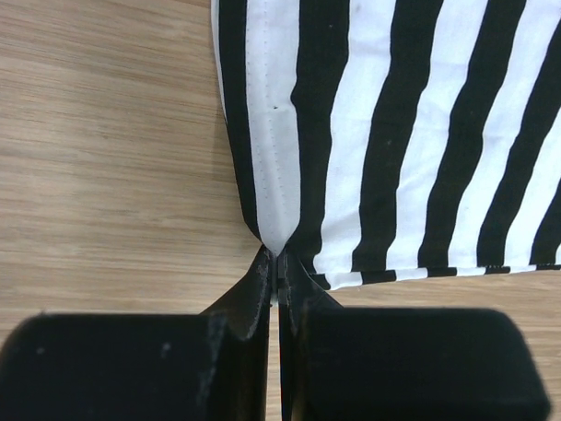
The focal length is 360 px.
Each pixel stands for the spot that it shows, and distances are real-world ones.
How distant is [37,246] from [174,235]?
0.054m

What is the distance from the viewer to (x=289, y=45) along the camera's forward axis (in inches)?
5.25

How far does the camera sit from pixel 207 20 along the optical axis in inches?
5.02

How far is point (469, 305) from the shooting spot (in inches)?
8.49

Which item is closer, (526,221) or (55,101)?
(55,101)

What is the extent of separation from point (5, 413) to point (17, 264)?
0.147 m

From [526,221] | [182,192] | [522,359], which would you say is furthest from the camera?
[526,221]

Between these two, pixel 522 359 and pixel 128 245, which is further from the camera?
pixel 128 245

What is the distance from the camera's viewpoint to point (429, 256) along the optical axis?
0.187 meters

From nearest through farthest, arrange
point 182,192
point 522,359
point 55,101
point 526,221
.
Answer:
point 522,359
point 55,101
point 182,192
point 526,221

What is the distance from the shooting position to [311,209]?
0.161 metres

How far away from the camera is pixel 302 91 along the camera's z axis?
0.141 meters

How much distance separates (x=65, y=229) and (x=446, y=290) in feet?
0.642

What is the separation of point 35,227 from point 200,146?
73 millimetres

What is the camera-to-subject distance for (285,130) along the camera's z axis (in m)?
0.146

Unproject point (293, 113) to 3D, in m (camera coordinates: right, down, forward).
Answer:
(0.005, -0.038, 0.144)

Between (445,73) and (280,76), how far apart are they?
7.1 centimetres

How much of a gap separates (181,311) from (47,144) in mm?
92

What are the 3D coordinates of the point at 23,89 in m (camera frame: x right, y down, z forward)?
(-0.088, -0.041, 0.124)

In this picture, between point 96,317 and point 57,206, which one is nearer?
point 96,317

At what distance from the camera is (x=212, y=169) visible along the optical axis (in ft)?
0.490

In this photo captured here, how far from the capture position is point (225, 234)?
0.533 feet

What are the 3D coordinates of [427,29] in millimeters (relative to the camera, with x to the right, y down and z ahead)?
(58, -72, 141)
